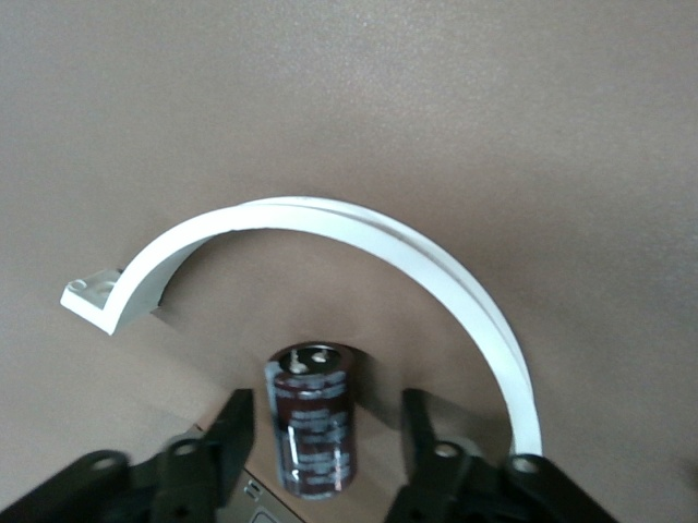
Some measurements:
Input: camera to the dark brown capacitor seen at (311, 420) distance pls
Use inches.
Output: The range from the camera to the dark brown capacitor seen at (311, 420) is 5.2 in.
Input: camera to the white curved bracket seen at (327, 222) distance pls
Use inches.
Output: The range from the camera to the white curved bracket seen at (327, 222) is 4.7 in.
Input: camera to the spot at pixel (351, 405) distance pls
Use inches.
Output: The range from the camera to the spot at pixel (351, 405) is 5.6 in.
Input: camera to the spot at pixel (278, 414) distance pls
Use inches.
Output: The range from the camera to the spot at pixel (278, 414) is 5.4 in.
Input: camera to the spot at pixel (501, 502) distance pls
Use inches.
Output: The range from the camera to the spot at pixel (501, 502) is 4.0 in.
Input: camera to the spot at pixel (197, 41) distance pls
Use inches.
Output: The range from the camera to the spot at pixel (197, 41) is 5.5 in.
